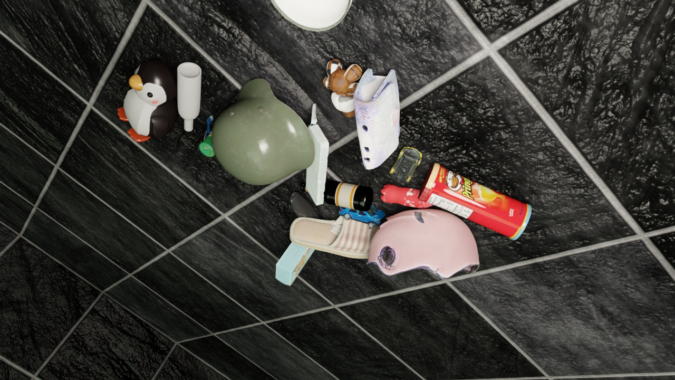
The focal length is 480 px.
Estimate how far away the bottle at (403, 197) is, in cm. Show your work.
Edges: (380, 196), (432, 205)
Actual span across the line of sight ~ 12.1 cm
Apparent span = sqrt((432 - 380)**2 + (205 - 196)**2) = 53 px
Distance = focal length * actual span / apparent span = 480 * 12.1 / 53 = 109.6 cm
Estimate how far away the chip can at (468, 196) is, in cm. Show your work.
Edges: (424, 180), (527, 224)
Actual span across the line of sight ~ 23.3 cm
Apparent span = sqrt((527 - 424)**2 + (224 - 180)**2) = 112 px
Distance = focal length * actual span / apparent span = 480 * 23.3 / 112 = 99.9 cm
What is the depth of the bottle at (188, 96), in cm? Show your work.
Edges: (189, 62), (189, 131)
Actual span across the line of sight ~ 16.6 cm
Apparent span = 131 - 62 = 69 px
Distance = focal length * actual span / apparent span = 480 * 16.6 / 69 = 115.5 cm
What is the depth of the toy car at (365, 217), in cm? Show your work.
Edges: (339, 207), (382, 221)
Actual span across the line of sight ~ 11.1 cm
Apparent span = sqrt((382 - 339)**2 + (221 - 207)**2) = 45 px
Distance = focal length * actual span / apparent span = 480 * 11.1 / 45 = 118.4 cm
